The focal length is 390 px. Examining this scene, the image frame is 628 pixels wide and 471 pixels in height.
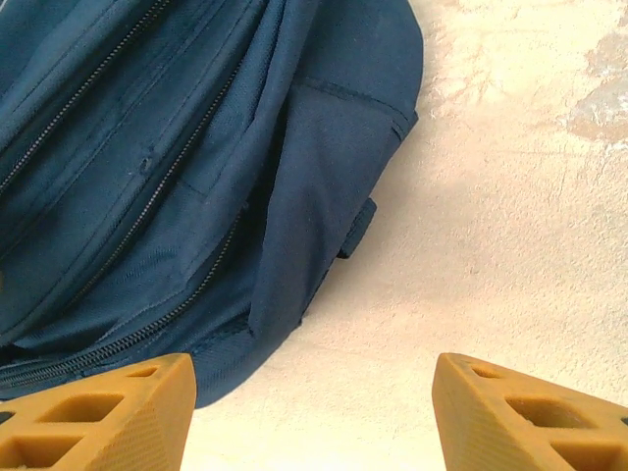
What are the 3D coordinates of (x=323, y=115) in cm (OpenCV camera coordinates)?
(0.4, -4.3, 14.1)

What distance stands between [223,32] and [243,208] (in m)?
0.062

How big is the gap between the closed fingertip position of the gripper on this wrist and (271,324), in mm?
46

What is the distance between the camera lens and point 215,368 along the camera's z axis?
137 mm

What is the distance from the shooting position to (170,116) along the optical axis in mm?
138

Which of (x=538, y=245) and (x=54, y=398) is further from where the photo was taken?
(x=538, y=245)

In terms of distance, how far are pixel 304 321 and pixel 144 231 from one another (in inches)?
3.16

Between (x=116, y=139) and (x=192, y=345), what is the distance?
81 mm

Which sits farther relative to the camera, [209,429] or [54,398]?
[209,429]

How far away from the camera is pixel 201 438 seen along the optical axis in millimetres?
185

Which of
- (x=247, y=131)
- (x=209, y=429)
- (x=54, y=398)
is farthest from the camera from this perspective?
(x=209, y=429)

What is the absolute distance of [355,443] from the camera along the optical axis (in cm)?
16.2

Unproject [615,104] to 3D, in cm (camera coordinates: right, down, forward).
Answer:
(12.2, -5.2, 15.4)

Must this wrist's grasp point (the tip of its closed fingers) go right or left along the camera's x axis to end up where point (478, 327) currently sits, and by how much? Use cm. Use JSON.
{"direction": "right", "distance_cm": 6.6}

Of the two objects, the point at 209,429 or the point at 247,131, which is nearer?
the point at 247,131

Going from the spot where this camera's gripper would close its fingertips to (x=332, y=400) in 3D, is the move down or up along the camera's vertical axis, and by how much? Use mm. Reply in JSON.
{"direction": "down", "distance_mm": 39}

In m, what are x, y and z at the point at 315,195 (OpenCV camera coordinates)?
(0.001, -0.013, 0.137)

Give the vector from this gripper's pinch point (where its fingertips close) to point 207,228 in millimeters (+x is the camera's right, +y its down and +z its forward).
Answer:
(-37, -36, 42)

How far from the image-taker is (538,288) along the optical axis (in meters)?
0.150

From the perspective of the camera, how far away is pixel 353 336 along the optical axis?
17.1 cm

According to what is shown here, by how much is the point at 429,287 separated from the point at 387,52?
0.099 metres

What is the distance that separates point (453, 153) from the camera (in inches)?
6.75

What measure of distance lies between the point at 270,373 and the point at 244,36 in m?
0.142

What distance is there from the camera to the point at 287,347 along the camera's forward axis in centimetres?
18.0

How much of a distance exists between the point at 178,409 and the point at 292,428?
0.332 ft

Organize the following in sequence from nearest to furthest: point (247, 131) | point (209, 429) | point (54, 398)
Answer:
point (54, 398)
point (247, 131)
point (209, 429)

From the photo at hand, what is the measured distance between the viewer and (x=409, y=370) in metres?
0.160
